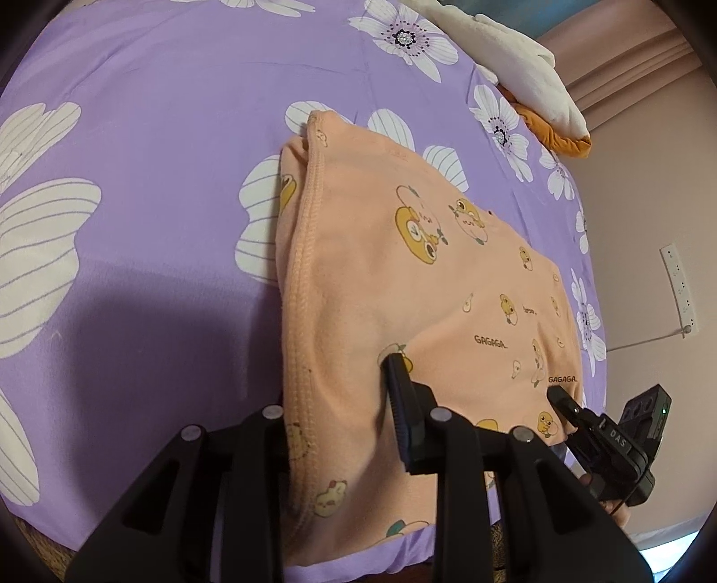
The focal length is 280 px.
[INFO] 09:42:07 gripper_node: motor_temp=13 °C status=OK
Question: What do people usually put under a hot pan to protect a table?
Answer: A trivet or heatproof mat

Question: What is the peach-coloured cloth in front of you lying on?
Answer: A purple sheet with white flowers

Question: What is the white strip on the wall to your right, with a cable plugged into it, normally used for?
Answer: Plugging in electrical devices

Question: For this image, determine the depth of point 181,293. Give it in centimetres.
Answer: Around 8.6 centimetres.

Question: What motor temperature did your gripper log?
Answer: The log gives a motor temperature of 13 °C.

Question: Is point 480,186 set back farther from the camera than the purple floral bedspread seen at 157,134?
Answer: Yes.

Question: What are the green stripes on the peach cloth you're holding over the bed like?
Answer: It has no green stripes, just small cartoon prints.

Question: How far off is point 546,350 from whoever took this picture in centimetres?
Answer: Around 21.5 centimetres.

